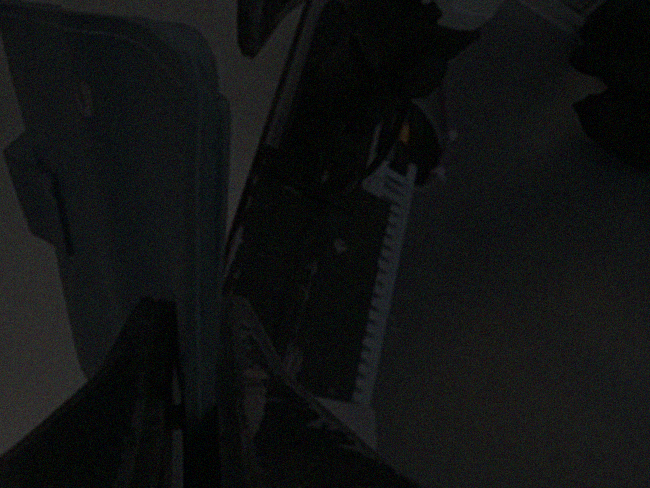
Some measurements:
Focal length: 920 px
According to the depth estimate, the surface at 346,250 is 68 cm from the camera.
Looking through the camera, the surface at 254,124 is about 69 cm away.
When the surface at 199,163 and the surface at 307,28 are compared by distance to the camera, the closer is the surface at 199,163.
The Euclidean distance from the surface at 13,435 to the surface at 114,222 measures 38 cm.
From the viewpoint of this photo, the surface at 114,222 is 17 cm away.
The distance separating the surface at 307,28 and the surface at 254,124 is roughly 12 cm.
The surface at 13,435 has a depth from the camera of 50 cm.
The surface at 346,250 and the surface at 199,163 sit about 57 cm from each other.
